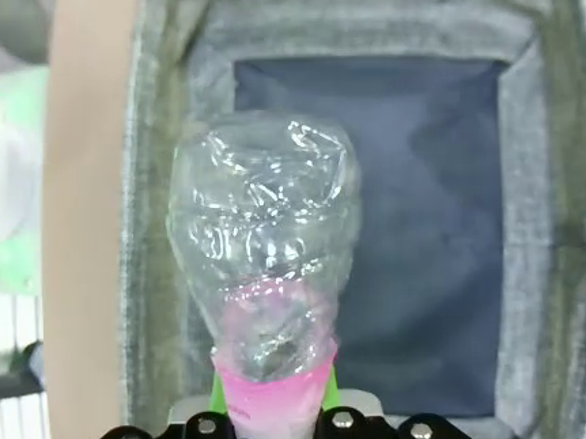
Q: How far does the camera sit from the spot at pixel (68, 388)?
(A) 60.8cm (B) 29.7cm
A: (B)
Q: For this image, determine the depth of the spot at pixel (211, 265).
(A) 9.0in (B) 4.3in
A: (B)
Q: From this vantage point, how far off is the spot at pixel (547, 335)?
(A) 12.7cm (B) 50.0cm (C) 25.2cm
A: (C)
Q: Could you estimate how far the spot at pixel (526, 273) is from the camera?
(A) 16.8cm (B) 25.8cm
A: (B)
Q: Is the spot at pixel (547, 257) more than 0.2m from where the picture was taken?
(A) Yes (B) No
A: (A)
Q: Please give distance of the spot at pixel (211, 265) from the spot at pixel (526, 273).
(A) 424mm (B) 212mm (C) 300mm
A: (B)
